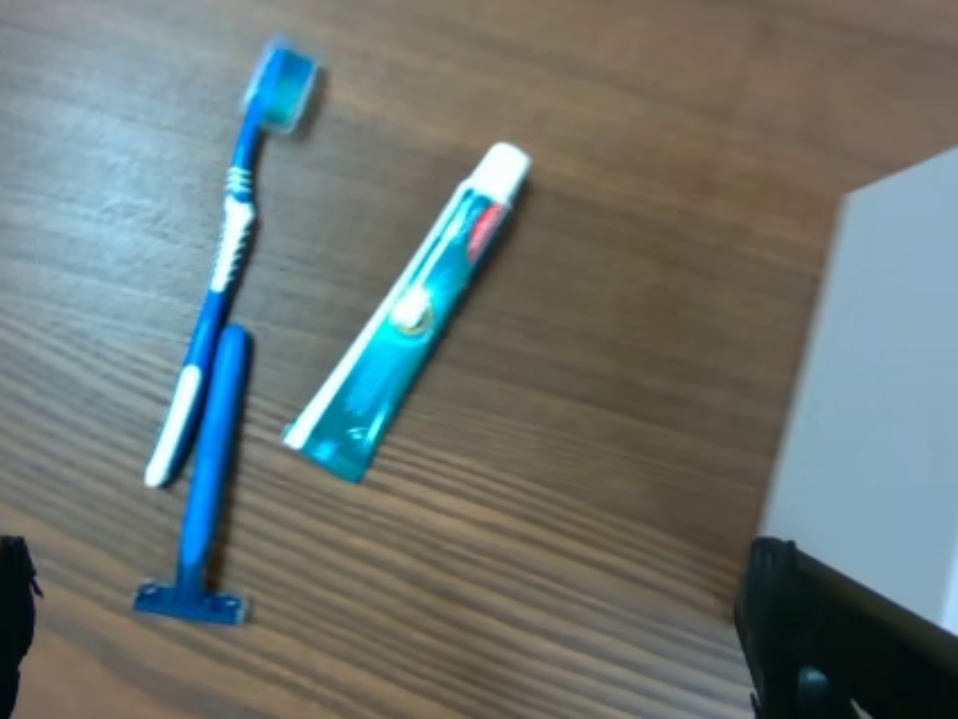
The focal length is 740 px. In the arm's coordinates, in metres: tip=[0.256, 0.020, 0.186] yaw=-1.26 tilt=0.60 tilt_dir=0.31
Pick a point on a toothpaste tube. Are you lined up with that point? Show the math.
Toothpaste tube: at (335, 432)
Spot straight below the gripper: (386, 470)
Gap right in the picture ≈ -0.019 m
Gap up in the picture ≈ 0.015 m
Picture right, in the arm's axes = (cos(yaw), sin(yaw)) = (cos(-1.26), sin(-1.26)) = (0.306, -0.952)
Picture up, in the arm's axes = (-sin(yaw), cos(yaw)) = (0.952, 0.306)
Move = gap right × picture right + gap up × picture up = -0.019 × (0.306, -0.952) + 0.015 × (0.952, 0.306) = (0.008, 0.023) m
New position = tip + move = (0.256, 0.020) + (0.008, 0.023) = (0.264, 0.043) m
Length of the move = √(0.008² + 0.023²) = 0.024 m
Lined up (within 0.02 m)? 0.024 ≥ 0.02, so no
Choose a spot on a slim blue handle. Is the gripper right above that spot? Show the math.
Slim blue handle: at (231, 367)
Spot straight below the gripper: (386, 470)
Gap right in the picture ≈ -0.060 m
Gap up in the picture ≈ 0.039 m
Picture right, in the arm's axes = (cos(yaw), sin(yaw)) = (cos(-1.26), sin(-1.26)) = (0.306, -0.952)
Picture up, in the arm's axes = (-sin(yaw), cos(yaw)) = (0.952, 0.306)
Move = gap right × picture right + gap up × picture up = -0.060 × (0.306, -0.952) + 0.039 × (0.952, 0.306) = (0.019, 0.069) m
New position = tip + move = (0.256, 0.020) + (0.019, 0.069) = (0.275, 0.089) m
Length of the move = √(0.019² + 0.069²) = 0.072 m
Lined up (within 0.02 m)? 0.072 ≥ 0.02, so no
